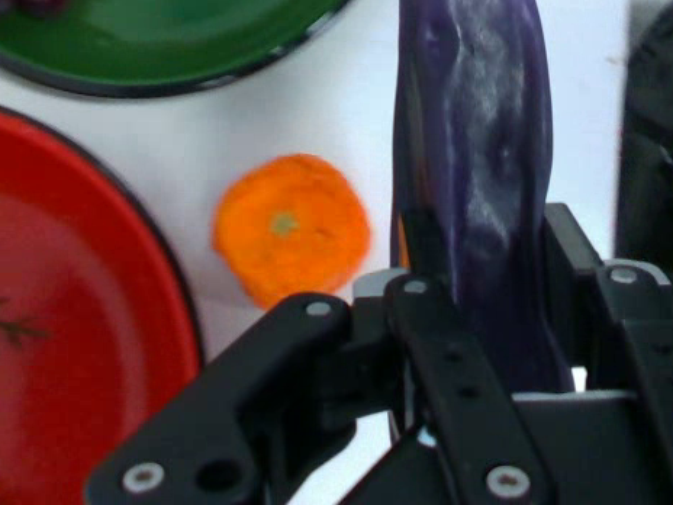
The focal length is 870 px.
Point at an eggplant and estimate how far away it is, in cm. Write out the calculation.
Pixel: (473, 119)
Edges: (397, 105), (550, 94)
Size in pixels = sqrt((550 - 397)**2 + (105 - 94)**2) = 153 px
Actual size ~ 3.5 cm
Depth = focal length * actual size / size in pixels = 870 * 3.5 / 153 = 19.9 cm
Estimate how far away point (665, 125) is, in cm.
78.7
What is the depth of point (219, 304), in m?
0.36
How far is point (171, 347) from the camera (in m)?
0.33
